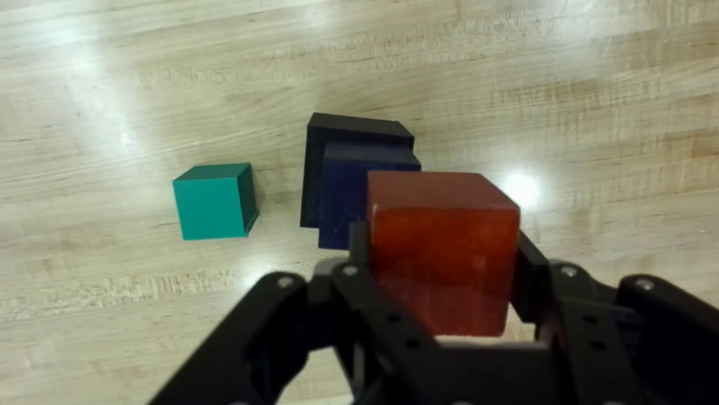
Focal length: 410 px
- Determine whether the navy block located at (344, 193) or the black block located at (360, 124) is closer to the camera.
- The navy block.
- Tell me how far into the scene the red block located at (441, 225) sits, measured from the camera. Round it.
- 5 in.
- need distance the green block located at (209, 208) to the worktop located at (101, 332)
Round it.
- 7 in.
